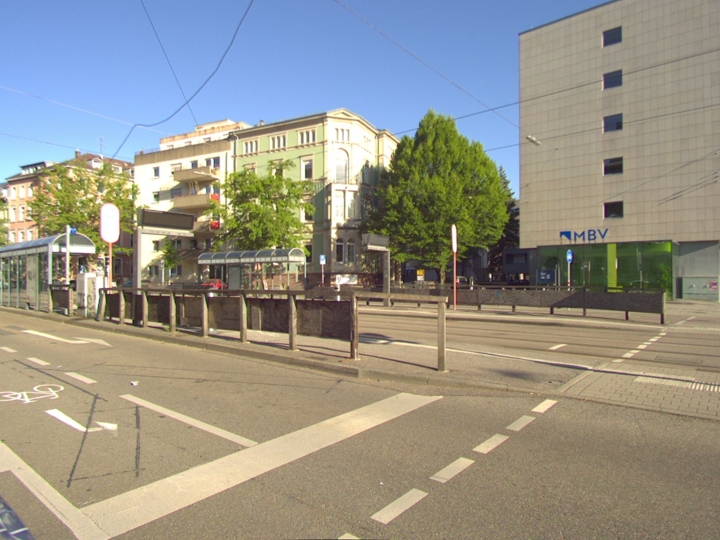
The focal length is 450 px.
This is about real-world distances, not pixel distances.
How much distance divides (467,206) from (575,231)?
9347mm

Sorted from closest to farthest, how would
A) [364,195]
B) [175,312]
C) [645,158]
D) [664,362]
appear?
[664,362]
[175,312]
[645,158]
[364,195]

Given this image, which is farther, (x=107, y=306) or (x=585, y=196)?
(x=585, y=196)

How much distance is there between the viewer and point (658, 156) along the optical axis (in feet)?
111

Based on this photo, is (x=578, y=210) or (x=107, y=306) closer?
(x=107, y=306)

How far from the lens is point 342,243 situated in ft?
132

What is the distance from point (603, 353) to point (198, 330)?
887 cm

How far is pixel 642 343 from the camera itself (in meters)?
10.1

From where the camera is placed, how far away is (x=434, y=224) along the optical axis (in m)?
34.2

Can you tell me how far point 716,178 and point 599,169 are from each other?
7.18 meters

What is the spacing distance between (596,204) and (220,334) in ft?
114

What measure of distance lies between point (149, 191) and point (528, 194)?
4055 centimetres

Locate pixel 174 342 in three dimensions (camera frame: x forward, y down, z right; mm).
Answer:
(9508, 1520, -4006)

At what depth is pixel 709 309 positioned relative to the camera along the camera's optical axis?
23099mm

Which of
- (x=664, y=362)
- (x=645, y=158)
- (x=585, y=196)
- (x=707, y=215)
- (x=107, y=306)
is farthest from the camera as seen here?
(x=585, y=196)

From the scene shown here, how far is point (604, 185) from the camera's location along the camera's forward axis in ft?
118

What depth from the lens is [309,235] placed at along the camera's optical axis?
4166cm

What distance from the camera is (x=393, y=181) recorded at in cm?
4005

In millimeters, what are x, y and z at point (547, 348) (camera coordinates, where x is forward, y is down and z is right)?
(9221, 1538, 3750)

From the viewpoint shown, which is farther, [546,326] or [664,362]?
[546,326]

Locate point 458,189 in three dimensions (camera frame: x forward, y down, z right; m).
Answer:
(34.25, -5.90, 7.36)

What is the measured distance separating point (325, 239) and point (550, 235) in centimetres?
1923

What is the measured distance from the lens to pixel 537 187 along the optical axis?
3909 centimetres
